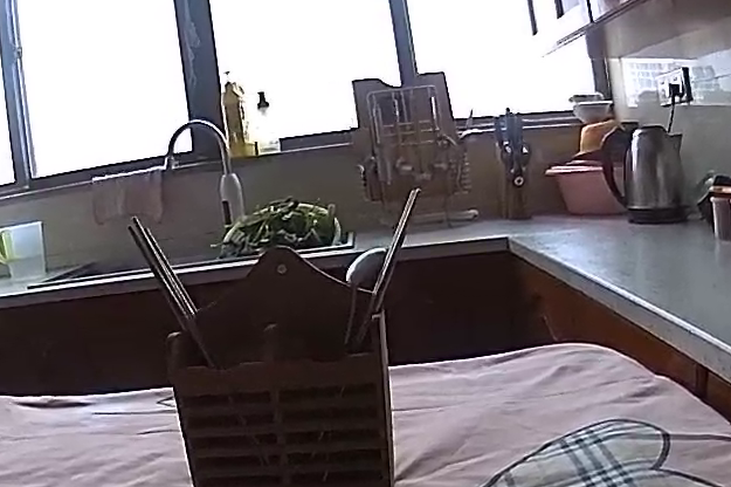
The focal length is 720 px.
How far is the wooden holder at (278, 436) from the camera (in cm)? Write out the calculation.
True span ≈ 14.6 cm
Edges: (181, 432), (389, 414)
Span in pixels = √((389 - 181)² + (432 - 414)²) = 209 px
Depth = focal length × true span / span in pixels = 720 × 14.6 / 209 = 50.3 cm
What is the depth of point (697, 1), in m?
1.131
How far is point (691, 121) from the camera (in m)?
1.507
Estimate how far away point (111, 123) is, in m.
2.349
